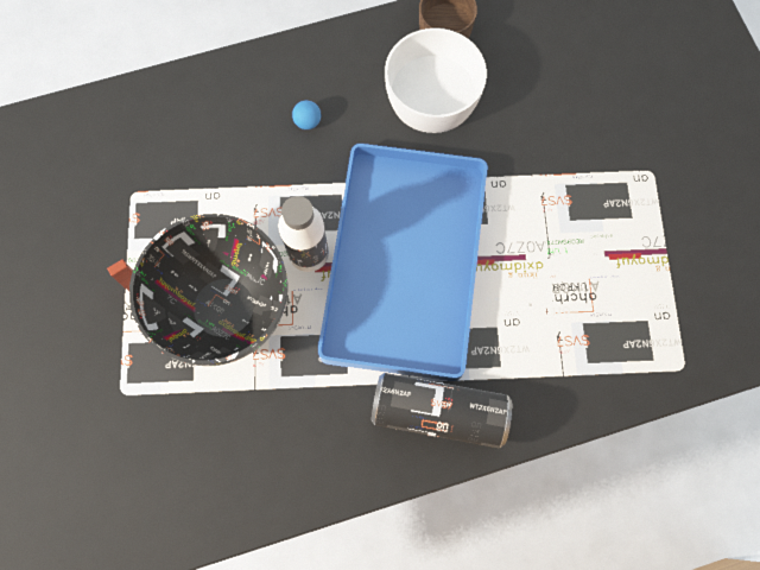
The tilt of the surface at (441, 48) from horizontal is 80 deg.
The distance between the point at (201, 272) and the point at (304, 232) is 148 millimeters.
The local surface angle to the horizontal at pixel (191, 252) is 58 deg.
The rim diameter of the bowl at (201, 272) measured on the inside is 147 millimeters.
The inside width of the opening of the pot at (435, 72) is 108 millimeters.
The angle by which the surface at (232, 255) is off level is 50 deg.
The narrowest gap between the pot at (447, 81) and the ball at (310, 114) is 80 millimeters.
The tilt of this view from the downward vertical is 17 deg.
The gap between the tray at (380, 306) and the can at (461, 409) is 6 millimeters.
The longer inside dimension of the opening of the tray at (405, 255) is 242 millimeters.
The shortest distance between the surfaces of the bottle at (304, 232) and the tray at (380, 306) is 8 millimeters.
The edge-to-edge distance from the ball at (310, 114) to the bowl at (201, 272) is 155 millimeters.
